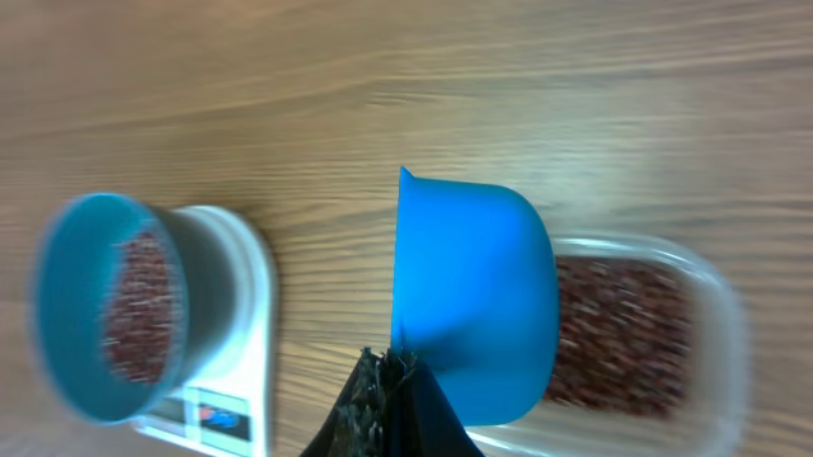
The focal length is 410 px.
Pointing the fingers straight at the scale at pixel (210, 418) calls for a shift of 6.8 inches left and 9.3 inches down.
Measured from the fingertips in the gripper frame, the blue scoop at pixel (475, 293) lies 0.7 inches right, 0.5 inches up and 0.7 inches forward.
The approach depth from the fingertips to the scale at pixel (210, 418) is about 7.3 inches.
